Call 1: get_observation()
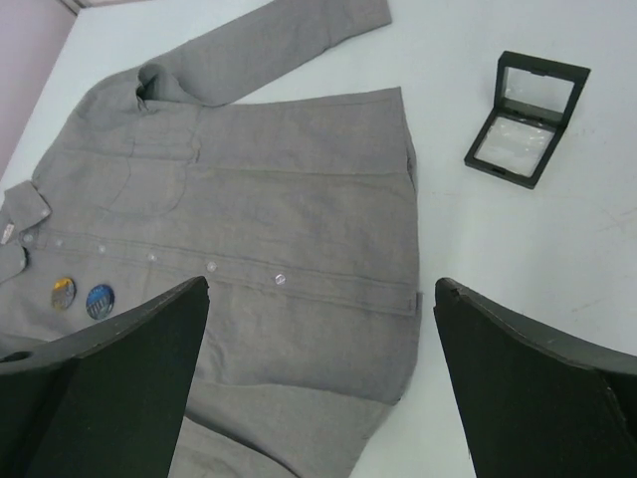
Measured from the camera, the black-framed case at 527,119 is 36.9 cm away.
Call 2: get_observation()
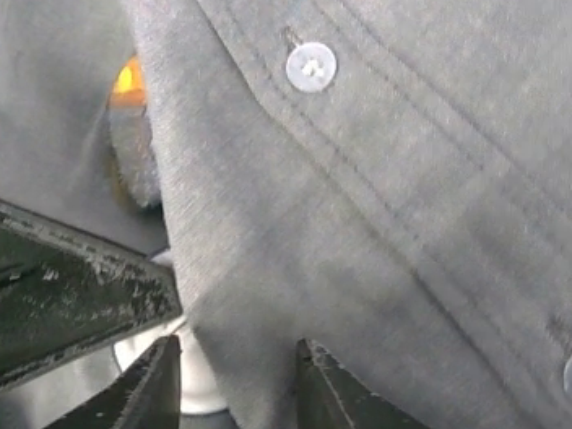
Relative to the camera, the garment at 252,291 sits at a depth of 14.7 cm.
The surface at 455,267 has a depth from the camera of 12.9 cm.
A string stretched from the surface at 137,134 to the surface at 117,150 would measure 1.0 cm.
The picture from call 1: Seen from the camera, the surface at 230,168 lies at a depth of 47.2 cm.
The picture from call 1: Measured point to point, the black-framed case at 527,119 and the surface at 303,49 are 28.6 cm apart.
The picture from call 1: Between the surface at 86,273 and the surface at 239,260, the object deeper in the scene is the surface at 86,273.
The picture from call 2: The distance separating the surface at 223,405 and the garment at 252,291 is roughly 3.0 cm.
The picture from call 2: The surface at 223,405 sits 15.1 cm from the camera.
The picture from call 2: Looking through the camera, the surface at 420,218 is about 13.4 cm away.
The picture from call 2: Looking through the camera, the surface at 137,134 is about 17.5 cm away.
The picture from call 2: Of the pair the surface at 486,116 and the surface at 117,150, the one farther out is the surface at 117,150.
